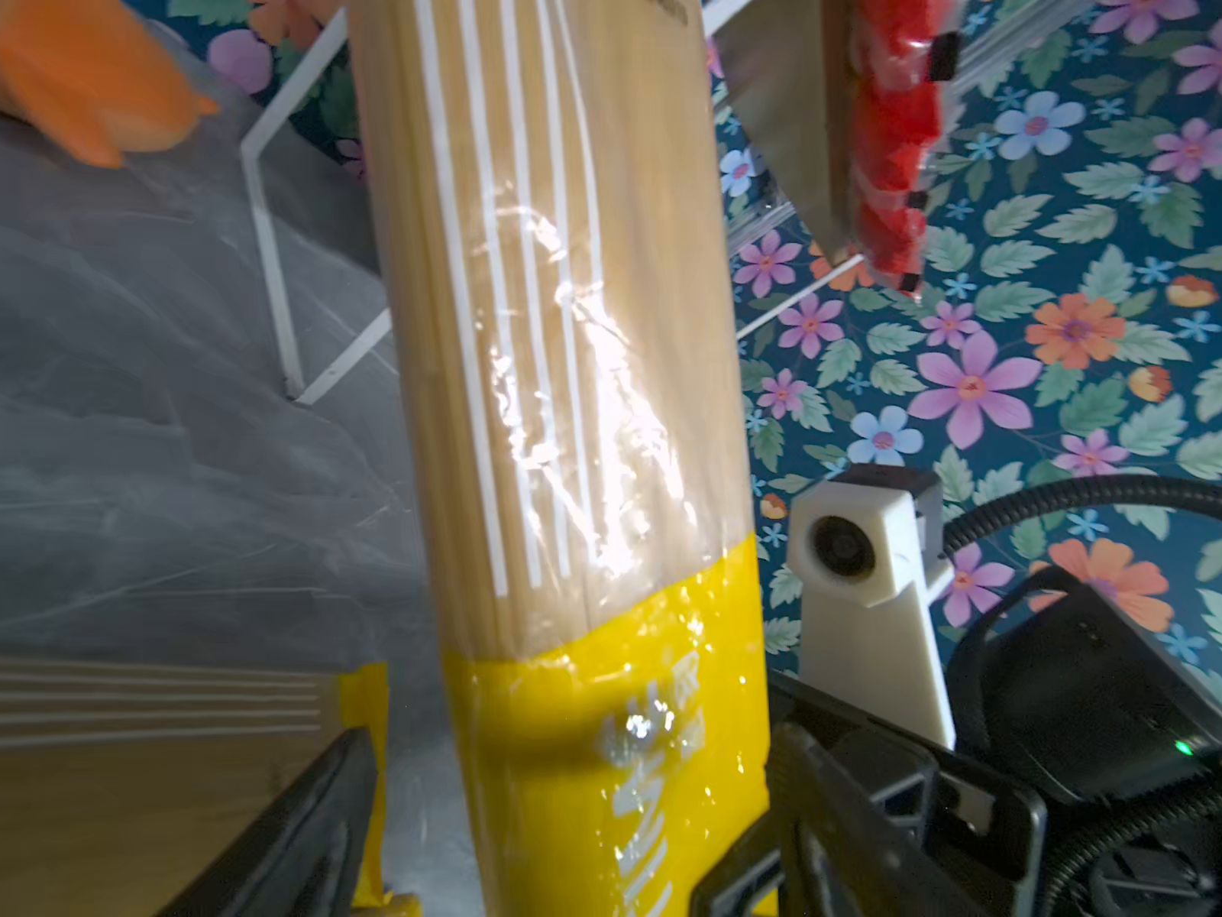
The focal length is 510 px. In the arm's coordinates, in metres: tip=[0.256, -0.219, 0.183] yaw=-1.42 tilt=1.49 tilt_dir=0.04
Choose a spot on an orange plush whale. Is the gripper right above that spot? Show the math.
Orange plush whale: at (65, 65)
Spot straight below the gripper: (574, 759)
Gap right in the image ≈ -0.213 m
Gap up in the image ≈ 0.225 m
Image right, in the arm's axes = (cos(yaw), sin(yaw)) = (cos(-1.42), sin(-1.42)) = (0.150, -0.989)
Image up, in the arm's axes = (-sin(yaw), cos(yaw)) = (0.989, 0.150)
Move = gap right × image right + gap up × image up = -0.213 × (0.150, -0.989) + 0.225 × (0.989, 0.150) = (0.191, 0.244) m
Goal = tip + move = (0.256, -0.219) + (0.191, 0.244) = (0.447, 0.025) m
Length of the move = √(0.191² + 0.244²) = 0.310 m
Lined up (within 0.02 m)? 0.310 ≥ 0.02, so no
